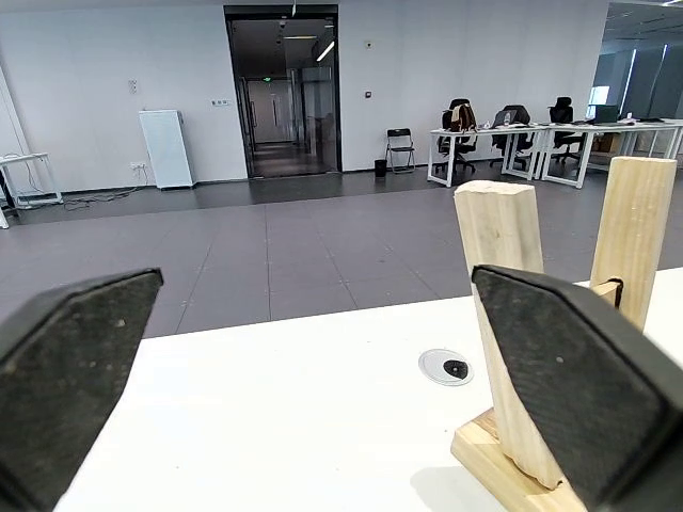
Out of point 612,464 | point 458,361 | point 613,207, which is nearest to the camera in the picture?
point 612,464

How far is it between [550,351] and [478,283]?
29 mm

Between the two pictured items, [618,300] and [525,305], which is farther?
[618,300]

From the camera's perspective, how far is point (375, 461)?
0.928ft

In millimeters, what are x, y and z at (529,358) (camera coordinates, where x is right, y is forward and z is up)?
(44, 75, -21)

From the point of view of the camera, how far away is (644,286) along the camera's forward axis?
177 mm

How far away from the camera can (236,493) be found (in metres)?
0.26

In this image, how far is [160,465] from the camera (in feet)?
0.94

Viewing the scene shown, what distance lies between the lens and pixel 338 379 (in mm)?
376

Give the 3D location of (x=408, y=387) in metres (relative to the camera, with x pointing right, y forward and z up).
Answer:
(0.078, 0.361, -0.134)

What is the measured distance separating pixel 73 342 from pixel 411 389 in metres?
0.34

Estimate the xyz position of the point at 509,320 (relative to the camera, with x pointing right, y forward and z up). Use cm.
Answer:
(4.3, 8.1, -1.3)

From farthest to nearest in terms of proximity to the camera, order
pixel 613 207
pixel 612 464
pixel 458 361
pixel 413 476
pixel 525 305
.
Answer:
pixel 458 361 > pixel 413 476 > pixel 613 207 > pixel 525 305 > pixel 612 464

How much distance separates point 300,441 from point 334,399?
59 mm

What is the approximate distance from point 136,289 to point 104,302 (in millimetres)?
12

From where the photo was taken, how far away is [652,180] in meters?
0.16

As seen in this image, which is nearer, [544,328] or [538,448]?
[544,328]

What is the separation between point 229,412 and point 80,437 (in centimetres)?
30.3

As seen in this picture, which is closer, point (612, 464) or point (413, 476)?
point (612, 464)

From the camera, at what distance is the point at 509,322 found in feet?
0.27

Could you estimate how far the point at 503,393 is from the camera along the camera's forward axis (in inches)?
8.97

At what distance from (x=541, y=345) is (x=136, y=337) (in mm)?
99

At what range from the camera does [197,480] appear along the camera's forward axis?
273mm
